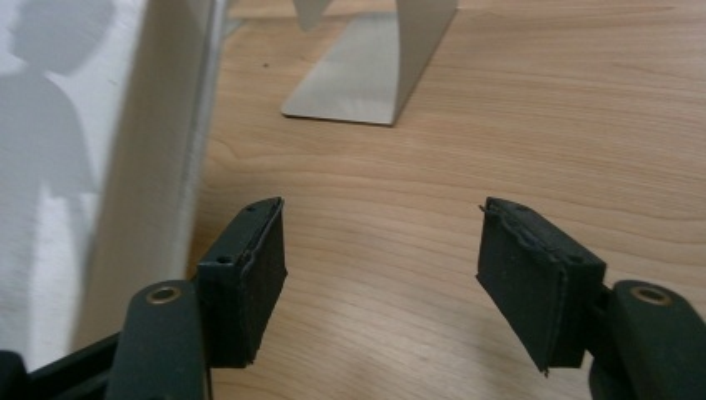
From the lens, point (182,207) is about 0.112 m away.
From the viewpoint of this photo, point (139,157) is 0.116 m away.
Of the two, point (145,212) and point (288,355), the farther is point (288,355).
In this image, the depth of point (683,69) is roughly 0.173 m.
